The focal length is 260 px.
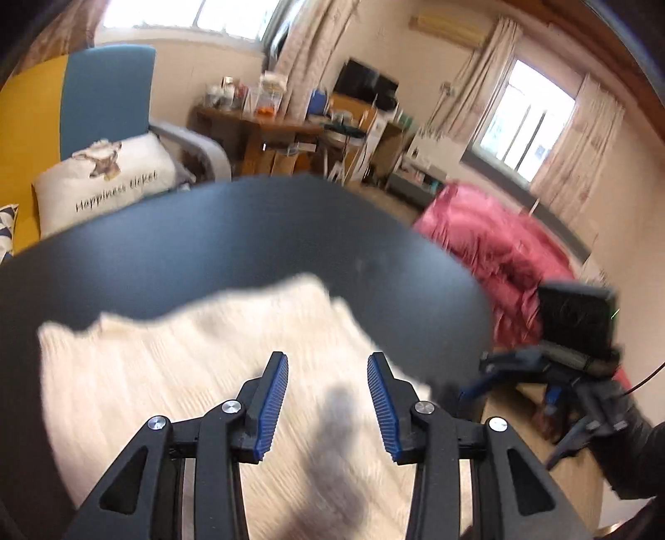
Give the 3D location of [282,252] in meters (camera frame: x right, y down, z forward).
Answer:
(-0.057, -0.048, 0.328)

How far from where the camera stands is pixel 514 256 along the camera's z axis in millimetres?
713

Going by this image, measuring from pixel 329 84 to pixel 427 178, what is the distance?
4.336 feet

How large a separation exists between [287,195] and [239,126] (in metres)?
1.076

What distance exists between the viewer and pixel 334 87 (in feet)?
5.552

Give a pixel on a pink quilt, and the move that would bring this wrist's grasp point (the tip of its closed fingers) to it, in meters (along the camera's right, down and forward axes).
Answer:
[491,249], offset (0.563, -0.172, 0.611)

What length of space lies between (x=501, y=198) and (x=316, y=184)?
2.463 meters

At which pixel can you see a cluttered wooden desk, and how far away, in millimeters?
(266, 128), 888 millimeters

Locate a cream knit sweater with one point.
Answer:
(187, 374)

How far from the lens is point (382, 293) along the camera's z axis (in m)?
0.337

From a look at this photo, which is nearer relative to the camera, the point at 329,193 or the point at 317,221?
the point at 317,221

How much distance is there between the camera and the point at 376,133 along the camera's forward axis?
73.33 inches

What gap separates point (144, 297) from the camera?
0.206m

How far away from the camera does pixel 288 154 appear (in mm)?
1111

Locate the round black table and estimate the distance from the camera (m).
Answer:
(249,241), 0.321 m

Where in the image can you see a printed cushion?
[104, 178]

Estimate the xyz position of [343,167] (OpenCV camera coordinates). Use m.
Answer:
(0.127, -0.916, 1.770)

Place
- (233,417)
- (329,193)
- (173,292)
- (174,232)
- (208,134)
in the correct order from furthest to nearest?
(208,134), (329,193), (174,232), (173,292), (233,417)

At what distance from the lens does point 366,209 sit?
53.0 cm

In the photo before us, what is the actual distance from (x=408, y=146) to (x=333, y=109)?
3.371ft

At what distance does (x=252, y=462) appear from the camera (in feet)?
0.210

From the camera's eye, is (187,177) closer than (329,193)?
No
